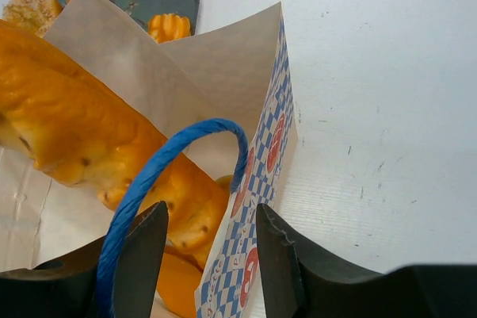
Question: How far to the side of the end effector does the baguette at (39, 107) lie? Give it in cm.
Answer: left by 9.3cm

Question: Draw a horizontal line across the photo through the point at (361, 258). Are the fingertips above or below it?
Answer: above

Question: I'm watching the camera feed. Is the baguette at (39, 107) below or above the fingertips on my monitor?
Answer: above

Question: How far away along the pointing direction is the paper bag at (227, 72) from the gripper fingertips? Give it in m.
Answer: approx. 0.123m

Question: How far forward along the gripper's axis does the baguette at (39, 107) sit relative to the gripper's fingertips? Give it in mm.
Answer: approx. 50mm

